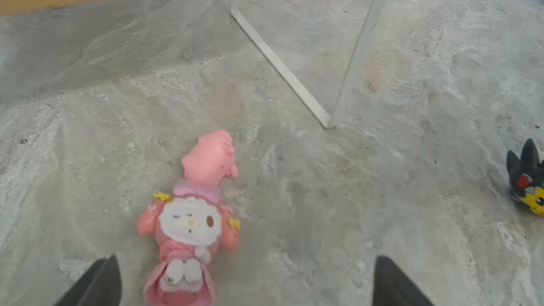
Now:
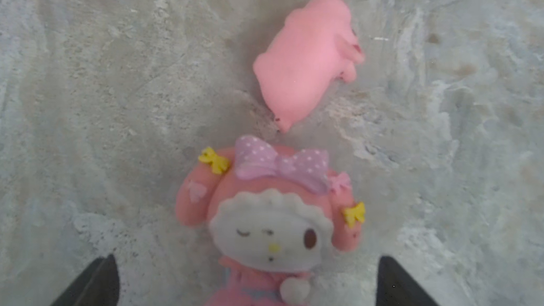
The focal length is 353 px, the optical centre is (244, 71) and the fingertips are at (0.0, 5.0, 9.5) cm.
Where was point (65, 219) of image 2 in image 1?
[53, 264]
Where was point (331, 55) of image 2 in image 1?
[221, 151]
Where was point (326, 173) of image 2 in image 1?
[220, 198]
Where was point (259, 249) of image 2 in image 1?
[184, 224]
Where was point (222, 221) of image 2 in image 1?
[165, 213]
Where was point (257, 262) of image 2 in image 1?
[182, 235]
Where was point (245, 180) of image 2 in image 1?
[178, 195]
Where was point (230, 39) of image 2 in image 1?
[170, 161]
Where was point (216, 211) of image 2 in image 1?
[162, 211]
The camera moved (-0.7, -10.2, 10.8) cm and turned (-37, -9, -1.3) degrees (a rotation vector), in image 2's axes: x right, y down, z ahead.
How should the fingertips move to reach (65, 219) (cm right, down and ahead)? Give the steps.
Same point in image 1: (53, 264)
Lens distortion: small
Corrected for the turn = (53, 264) rotated by (37, 9, 1.3) degrees = (135, 12)
Parallax in y = 12 - 219 = -207 px
Pixels from centre = 12 - 71 = -59 px
Depth = (focal length * move down - pixels from centre * move ahead) / parallax = (353 * (-10.2) - (-59) * 10.8) / (-207) = (-3600.6 - (-637.2)) / (-207) = -2963.4 / (-207) = 14.3 cm
Right of the camera ≈ -7.3 cm
Down from the camera ≈ 5.6 cm
From the fingertips = (right, down, depth) - fingertips = (-7.3, 5.6, 14.3) - (0.0, 5.0, 9.5) = (-7.3, 0.6, 4.8) cm
Would the fingertips close on that exact spot? no
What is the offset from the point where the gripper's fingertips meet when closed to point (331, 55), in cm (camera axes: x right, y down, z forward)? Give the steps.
Same point in image 1: (221, 151)
Lens distortion: small, but non-square pixels can throw off triangulation
Depth by eye ≈ 12.4 cm
Right of the camera = (x - centre x) * depth / focal length = (331 - 244) * 12.4 / 353 = 3.1 cm
Down from the camera = (y - centre y) * depth / focal length = (55 - 71) * 12.4 / 353 = -0.6 cm
From the fingertips = (right, down, depth) - fingertips = (3.1, -0.6, 12.4) - (0.0, 5.0, 9.5) = (3.1, -5.6, 2.9) cm
Would the fingertips close on that exact spot? no
